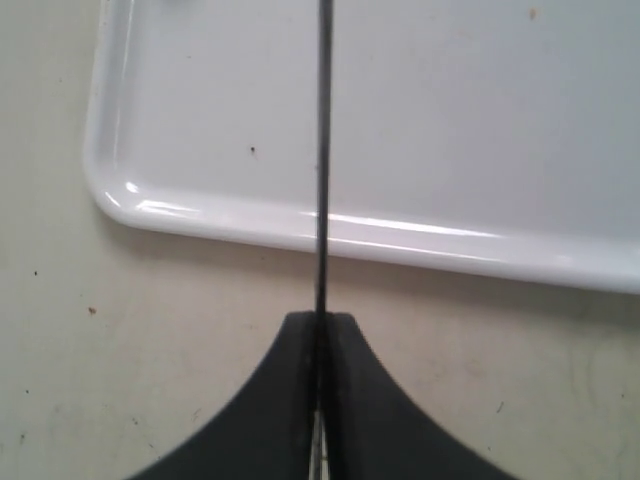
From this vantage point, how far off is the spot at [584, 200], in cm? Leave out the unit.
19.0
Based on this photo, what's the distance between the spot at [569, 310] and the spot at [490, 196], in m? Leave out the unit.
0.053
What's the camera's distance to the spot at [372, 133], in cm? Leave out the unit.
20.7
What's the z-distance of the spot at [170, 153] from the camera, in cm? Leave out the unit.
22.3
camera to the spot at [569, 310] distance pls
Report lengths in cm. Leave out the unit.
19.1
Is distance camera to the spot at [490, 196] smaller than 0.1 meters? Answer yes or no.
No.
